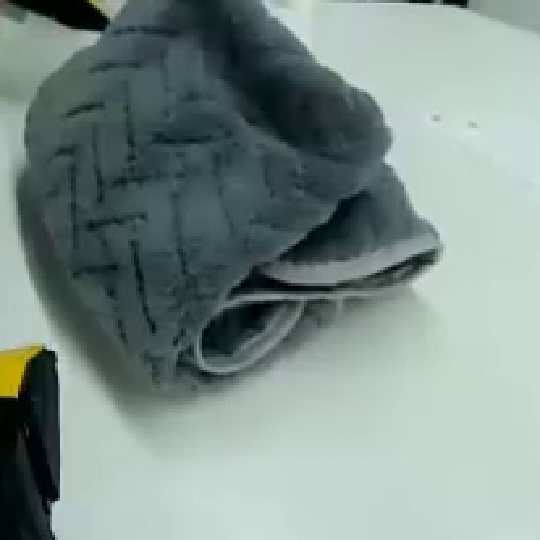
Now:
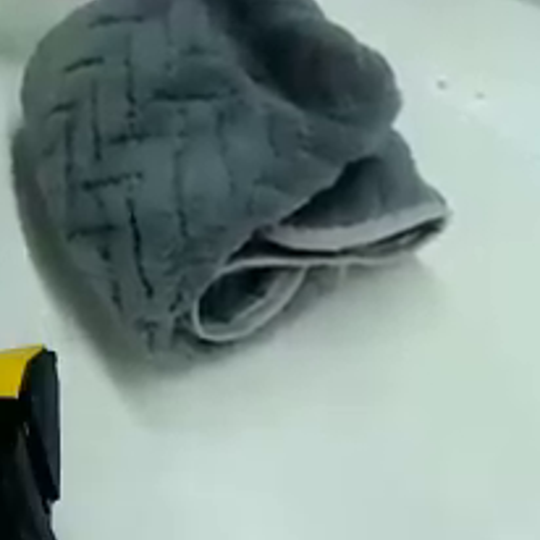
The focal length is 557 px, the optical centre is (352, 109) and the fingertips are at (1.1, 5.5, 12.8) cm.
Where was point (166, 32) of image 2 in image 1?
[163, 78]
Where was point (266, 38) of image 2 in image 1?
[258, 82]
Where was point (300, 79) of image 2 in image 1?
[293, 121]
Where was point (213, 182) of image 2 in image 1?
[211, 222]
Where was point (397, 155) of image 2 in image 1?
[389, 191]
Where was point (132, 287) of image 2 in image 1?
[136, 323]
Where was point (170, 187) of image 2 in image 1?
[171, 227]
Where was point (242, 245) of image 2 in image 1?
[241, 281]
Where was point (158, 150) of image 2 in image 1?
[158, 192]
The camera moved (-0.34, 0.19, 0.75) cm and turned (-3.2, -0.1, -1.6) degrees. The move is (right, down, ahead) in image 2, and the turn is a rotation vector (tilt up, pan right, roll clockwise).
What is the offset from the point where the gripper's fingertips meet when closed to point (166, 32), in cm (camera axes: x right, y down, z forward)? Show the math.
In image 1: (163, 78)
Lens distortion: small
Without the rotation = (163, 78) rotated by (3.2, 0.1, 1.6) degrees = (165, 41)
Shift in y = 41 - 32 = 9 px, too small to triangulate
Depth by eye ≈ 18.7 cm
Right of the camera ≈ -6.5 cm
Down from the camera ≈ -2.7 cm
From the fingertips = (right, down, depth) - fingertips = (-6.5, -2.7, 18.7) - (1.1, 5.5, 12.8) = (-7.6, -8.2, 5.9) cm
Between the fingers? no
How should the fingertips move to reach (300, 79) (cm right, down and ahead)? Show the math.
In image 1: (293, 121)
Lens distortion: small
Without the rotation = (293, 121) rotated by (3.2, 0.1, 1.6) degrees = (294, 88)
Shift in y = 88 - 79 = 9 px, too small to triangulate
Depth by eye ≈ 18.9 cm
Right of the camera = (x - centre x) * depth / focal length = (300 - 352) * 18.9 / 557 = -1.8 cm
Down from the camera = (y - centre y) * depth / focal length = (79 - 109) * 18.9 / 557 = -1.0 cm
From the fingertips = (right, down, depth) - fingertips = (-1.8, -1.0, 18.9) - (1.1, 5.5, 12.8) = (-2.9, -6.5, 6.1) cm
Between the fingers? no
